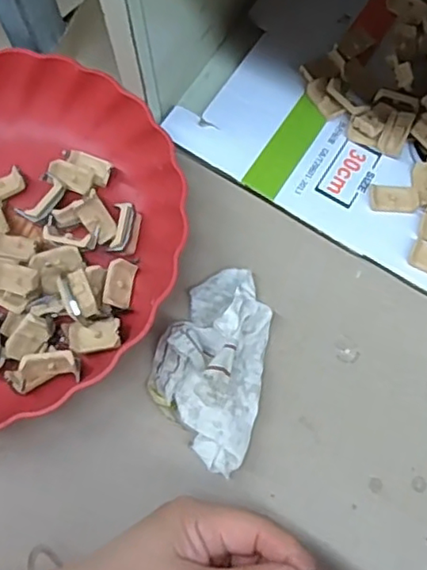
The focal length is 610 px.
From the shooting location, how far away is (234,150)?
0.418 m

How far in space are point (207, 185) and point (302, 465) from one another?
0.621 feet

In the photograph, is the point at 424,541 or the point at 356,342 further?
the point at 356,342

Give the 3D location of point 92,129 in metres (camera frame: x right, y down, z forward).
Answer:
(-0.088, -0.114, 0.441)

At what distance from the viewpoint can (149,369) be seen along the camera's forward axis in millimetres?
386

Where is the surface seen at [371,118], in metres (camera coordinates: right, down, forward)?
(0.112, -0.118, 0.418)

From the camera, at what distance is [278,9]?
18.02 inches

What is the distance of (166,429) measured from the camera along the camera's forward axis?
37.4 cm

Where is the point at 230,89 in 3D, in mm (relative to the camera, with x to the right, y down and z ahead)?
(13, -143, 436)

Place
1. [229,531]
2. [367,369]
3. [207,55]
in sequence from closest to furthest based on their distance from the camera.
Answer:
1. [229,531]
2. [367,369]
3. [207,55]

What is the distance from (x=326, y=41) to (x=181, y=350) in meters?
0.263

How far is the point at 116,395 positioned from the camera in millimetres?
385

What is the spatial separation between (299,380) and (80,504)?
150mm

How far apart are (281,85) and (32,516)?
0.330m

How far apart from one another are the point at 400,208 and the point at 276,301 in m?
0.106

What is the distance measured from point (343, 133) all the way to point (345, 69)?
5.5cm

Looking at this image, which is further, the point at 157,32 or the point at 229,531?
the point at 157,32

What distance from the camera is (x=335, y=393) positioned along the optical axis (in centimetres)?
38.2

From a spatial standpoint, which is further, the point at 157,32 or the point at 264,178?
the point at 264,178

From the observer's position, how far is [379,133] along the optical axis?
41.3cm

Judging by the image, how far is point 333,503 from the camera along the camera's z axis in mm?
358

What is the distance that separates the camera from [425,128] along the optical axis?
407mm

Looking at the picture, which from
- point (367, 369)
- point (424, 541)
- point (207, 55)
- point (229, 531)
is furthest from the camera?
point (207, 55)
